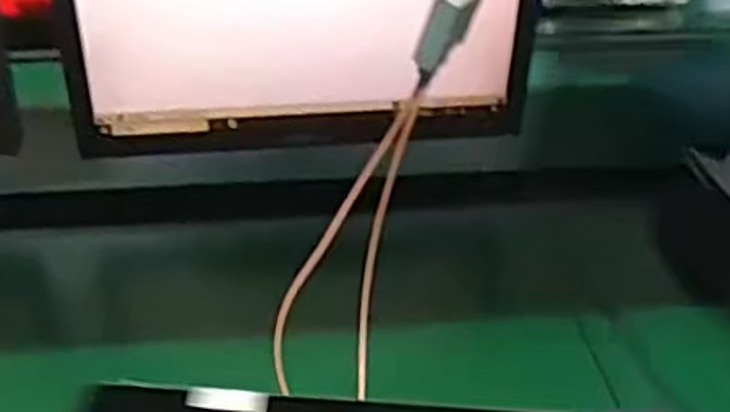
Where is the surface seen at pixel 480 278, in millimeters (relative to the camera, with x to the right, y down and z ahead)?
(101, 63, 830)

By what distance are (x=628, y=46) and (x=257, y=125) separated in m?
0.677

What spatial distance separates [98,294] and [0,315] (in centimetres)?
10.4

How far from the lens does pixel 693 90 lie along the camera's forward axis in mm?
1293

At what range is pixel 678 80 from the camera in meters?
1.291

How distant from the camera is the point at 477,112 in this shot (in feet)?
2.618

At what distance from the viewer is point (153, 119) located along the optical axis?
2.462ft

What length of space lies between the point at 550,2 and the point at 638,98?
0.233 m

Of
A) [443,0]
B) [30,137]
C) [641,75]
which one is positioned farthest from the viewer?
[641,75]

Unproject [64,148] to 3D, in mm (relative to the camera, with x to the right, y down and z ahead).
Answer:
(-250, -48, 795)

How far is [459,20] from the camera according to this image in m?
0.419

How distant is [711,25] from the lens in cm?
125.7

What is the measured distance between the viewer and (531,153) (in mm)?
1278

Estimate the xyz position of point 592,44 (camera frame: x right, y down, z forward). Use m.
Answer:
(0.289, -0.204, 1.215)

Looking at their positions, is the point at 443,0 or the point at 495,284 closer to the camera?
the point at 443,0

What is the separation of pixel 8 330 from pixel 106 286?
0.111 metres

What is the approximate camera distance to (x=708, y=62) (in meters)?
1.279

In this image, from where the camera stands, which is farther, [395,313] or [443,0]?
[395,313]

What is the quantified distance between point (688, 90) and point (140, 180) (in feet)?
2.608

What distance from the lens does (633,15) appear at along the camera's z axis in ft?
3.967

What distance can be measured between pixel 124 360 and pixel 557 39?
27.03 inches

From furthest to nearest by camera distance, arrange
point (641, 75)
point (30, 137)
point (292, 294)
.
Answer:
point (641, 75) → point (30, 137) → point (292, 294)
